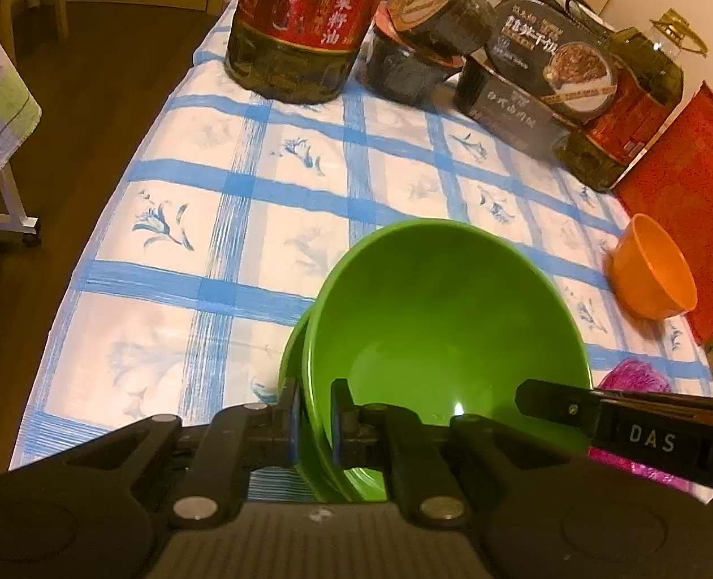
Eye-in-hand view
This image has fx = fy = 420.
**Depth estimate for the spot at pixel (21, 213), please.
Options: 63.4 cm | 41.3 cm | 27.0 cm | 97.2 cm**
63.4 cm

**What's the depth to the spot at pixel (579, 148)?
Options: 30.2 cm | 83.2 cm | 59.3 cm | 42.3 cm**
59.3 cm

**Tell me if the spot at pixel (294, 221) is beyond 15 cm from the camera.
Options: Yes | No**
Yes

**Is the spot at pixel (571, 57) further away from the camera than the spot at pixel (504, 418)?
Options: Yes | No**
Yes

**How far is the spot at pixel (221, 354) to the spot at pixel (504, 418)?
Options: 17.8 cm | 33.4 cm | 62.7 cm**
17.8 cm

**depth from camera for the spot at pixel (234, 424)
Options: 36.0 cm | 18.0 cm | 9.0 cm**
9.0 cm

